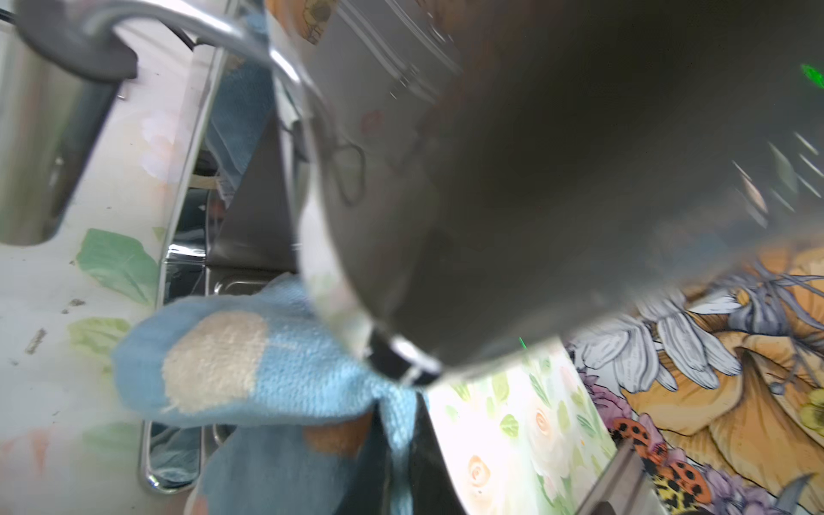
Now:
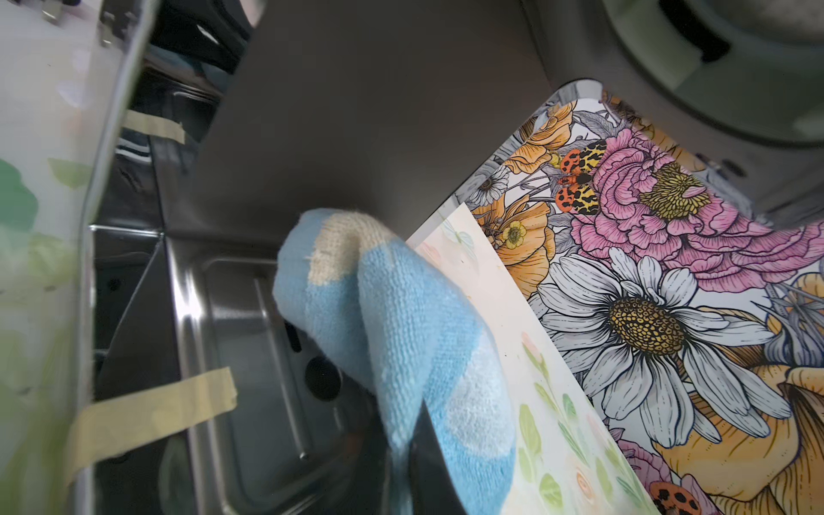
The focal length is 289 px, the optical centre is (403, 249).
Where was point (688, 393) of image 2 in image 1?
[656, 350]
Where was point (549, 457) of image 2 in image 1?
[513, 402]
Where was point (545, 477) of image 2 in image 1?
[506, 416]
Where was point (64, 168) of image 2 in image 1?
[160, 231]
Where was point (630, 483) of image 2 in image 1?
[589, 419]
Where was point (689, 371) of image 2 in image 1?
[660, 333]
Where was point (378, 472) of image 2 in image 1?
on the gripper
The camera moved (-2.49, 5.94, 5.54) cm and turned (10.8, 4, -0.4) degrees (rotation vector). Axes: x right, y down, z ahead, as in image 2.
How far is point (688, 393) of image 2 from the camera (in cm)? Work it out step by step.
Same point in image 1: (656, 350)
Lens distortion: small, but non-square pixels can throw off triangulation
Depth ≈ 43.7 cm
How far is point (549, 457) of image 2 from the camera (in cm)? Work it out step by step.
Same point in image 1: (513, 402)
Lens distortion: small, but non-square pixels can throw off triangulation
Depth ≈ 27.0 cm
